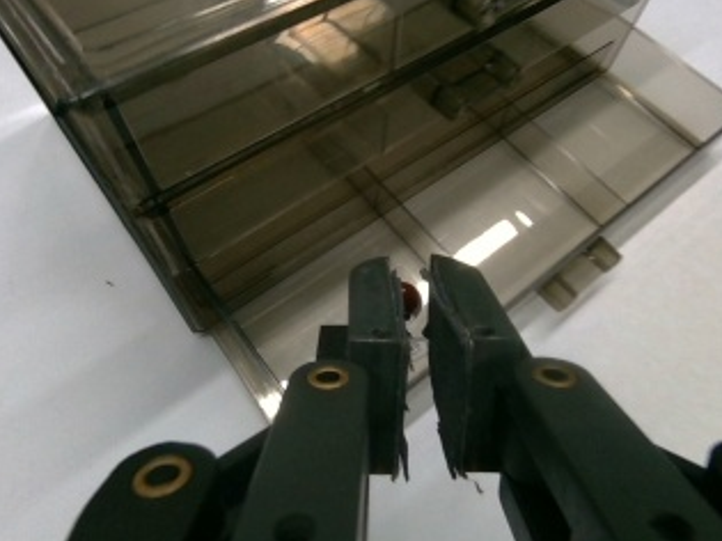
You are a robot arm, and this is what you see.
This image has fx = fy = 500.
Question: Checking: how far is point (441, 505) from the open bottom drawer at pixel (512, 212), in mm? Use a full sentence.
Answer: Point (441, 505) and the open bottom drawer at pixel (512, 212) sit about 116 millimeters from each other.

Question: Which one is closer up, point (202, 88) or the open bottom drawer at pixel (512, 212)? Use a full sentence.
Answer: Of the open bottom drawer at pixel (512, 212) and point (202, 88), the one nearer the lens is point (202, 88).

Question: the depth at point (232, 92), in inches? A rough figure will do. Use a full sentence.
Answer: The estimated depth of point (232, 92) from the camera is 4 inches.

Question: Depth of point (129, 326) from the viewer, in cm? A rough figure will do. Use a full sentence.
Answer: Seen from the camera, point (129, 326) lies at a depth of 17 centimeters.

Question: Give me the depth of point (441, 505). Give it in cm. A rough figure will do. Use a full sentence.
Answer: The estimated depth of point (441, 505) from the camera is 15 centimeters.

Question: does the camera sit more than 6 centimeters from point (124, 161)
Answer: yes

